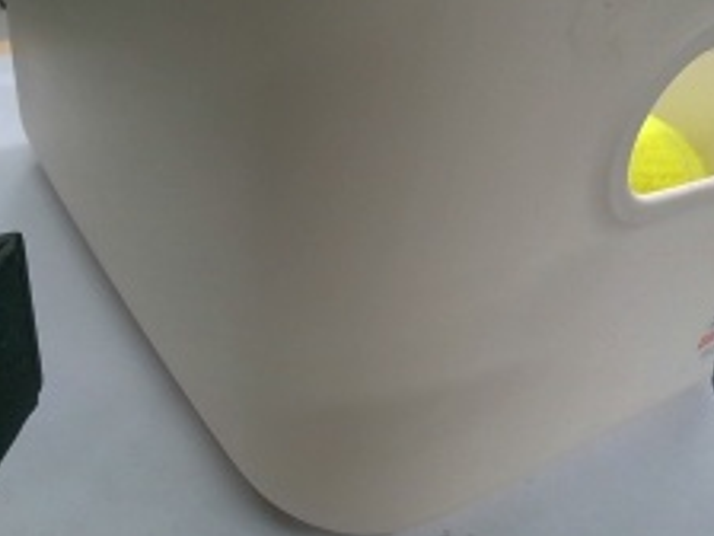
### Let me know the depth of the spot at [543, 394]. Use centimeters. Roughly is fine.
16 centimetres

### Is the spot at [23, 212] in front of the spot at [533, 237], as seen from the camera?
no

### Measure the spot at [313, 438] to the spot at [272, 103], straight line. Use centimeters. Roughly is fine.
7 centimetres

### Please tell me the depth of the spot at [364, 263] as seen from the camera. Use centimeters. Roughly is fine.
11 centimetres

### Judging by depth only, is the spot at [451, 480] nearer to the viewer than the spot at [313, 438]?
no

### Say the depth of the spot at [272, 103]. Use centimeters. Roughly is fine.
10 centimetres

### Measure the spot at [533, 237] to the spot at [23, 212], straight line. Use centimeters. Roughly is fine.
22 centimetres

